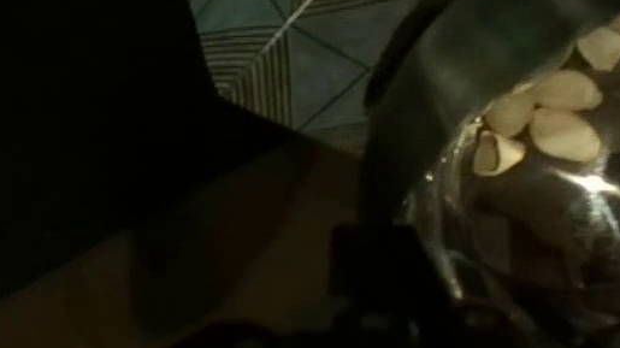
**Question:** Compared with the spot at 102,269, is the spot at 313,298 farther from the camera?
**Answer:** no

**Question:** Which would the camera see as farther away: the spot at 63,308 or the spot at 361,76? Reply in plain English.
**Answer:** The spot at 63,308 is the more distant one.

**Question:** Not the pixel distance, the real one: how far is the spot at 320,7 from the spot at 48,236? Reply in plain English.
**Answer:** Approximately 0.279 meters.

**Question:** Please compute the straight-line distance between the spot at 313,298 and the spot at 361,76. Reply in plain English.
**Answer:** Close to 0.181 meters.

**Question:** How far is the spot at 63,308 located from the spot at 200,254? Reply in plain English.
**Answer:** Looks like 0.083 meters.

**Question:** As seen in the photo, which lies farther from the camera: the spot at 200,254 or the spot at 320,7? Reply in plain English.
**Answer:** the spot at 200,254

**Question:** More than 1 meter between the camera and the spot at 48,236?
**Answer:** no

